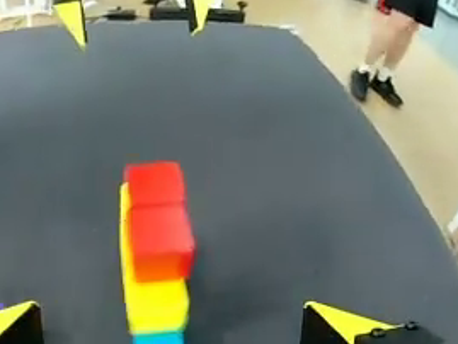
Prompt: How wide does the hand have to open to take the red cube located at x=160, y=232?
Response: About 3.0 cm

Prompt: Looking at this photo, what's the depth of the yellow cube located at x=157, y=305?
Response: About 17.8 cm

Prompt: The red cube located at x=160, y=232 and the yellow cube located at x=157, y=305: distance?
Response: About 4.0 cm

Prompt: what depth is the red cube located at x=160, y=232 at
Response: About 17.4 cm

